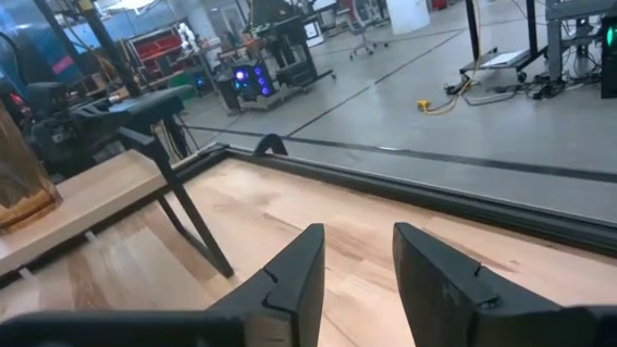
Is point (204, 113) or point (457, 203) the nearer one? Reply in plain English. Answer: Point (457, 203) is closer.
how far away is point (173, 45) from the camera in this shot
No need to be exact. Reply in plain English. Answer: Looks like 4.7 metres.
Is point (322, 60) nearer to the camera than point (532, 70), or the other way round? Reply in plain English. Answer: Pretty sure it's point (532, 70).
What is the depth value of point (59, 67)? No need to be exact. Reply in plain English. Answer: Maybe 0.9 metres.
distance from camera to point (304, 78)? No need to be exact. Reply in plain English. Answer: Roughly 4.9 metres from the viewpoint.
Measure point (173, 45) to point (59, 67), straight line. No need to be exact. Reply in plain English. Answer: About 4.3 metres, straight-line.
